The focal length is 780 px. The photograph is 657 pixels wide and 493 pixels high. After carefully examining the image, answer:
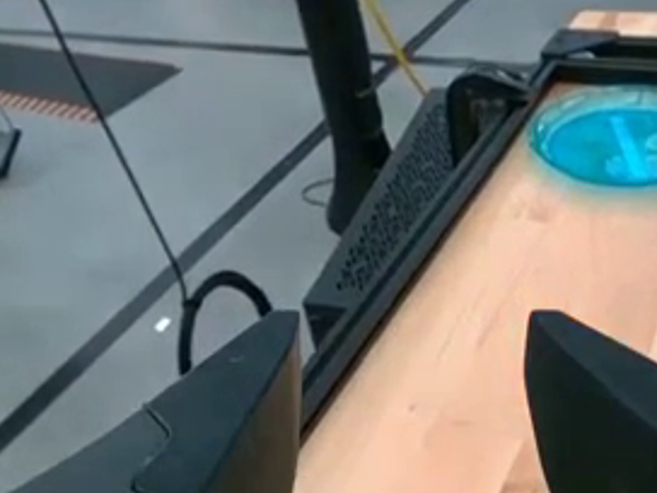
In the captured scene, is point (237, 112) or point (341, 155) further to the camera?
point (237, 112)

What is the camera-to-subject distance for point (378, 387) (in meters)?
0.473

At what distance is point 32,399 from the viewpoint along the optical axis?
1827mm

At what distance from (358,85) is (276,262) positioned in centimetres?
52.1

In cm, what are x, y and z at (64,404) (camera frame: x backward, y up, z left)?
(-179.2, -35.7, 59.7)

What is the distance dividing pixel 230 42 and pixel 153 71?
37.6cm

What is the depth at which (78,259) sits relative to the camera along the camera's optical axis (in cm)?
227.0

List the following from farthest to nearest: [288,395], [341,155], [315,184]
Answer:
1. [315,184]
2. [341,155]
3. [288,395]

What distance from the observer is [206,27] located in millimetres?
3667

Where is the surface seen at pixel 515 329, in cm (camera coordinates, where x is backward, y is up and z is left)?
(-49.1, -5.2, -11.8)

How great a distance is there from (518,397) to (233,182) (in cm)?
208.6

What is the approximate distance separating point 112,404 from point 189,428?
179.0 centimetres

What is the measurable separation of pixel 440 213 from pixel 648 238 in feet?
0.484

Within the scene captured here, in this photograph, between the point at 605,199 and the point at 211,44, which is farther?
the point at 211,44

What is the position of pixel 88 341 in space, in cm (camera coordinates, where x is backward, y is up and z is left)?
(-196.2, -23.6, 59.5)

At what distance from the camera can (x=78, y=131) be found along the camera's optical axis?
298.8cm

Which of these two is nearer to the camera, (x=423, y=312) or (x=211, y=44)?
(x=423, y=312)

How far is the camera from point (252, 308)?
1812 millimetres

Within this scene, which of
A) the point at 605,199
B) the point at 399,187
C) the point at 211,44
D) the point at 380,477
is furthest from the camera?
the point at 211,44

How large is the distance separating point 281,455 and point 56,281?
2237 mm

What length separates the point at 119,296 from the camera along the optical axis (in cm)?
209.1

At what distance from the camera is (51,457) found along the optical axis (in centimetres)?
166.7

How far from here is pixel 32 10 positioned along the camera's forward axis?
4336mm
